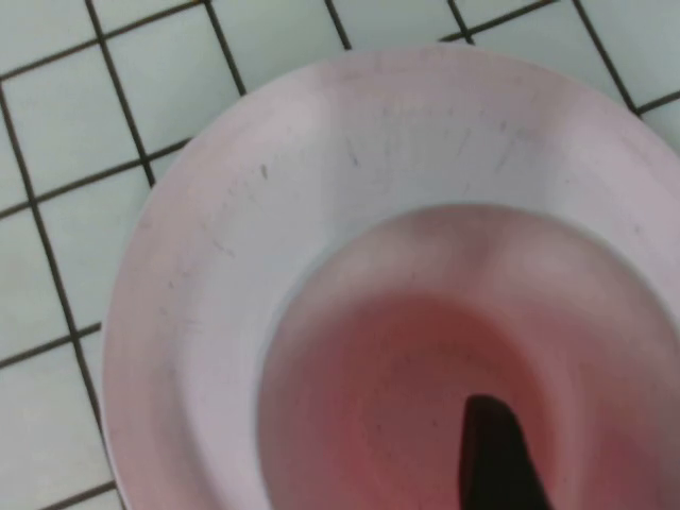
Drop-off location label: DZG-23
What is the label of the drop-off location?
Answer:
The drop-off location label is DZG-23.
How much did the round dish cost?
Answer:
The photo doesn't show the price, so I can't tell.
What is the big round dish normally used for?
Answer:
It is normally used for holding or serving food.
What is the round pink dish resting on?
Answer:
It is resting on a white surface with a grid of dark lines.
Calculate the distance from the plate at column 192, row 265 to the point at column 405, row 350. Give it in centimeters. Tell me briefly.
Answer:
Best guess: 8.4 centimetres.
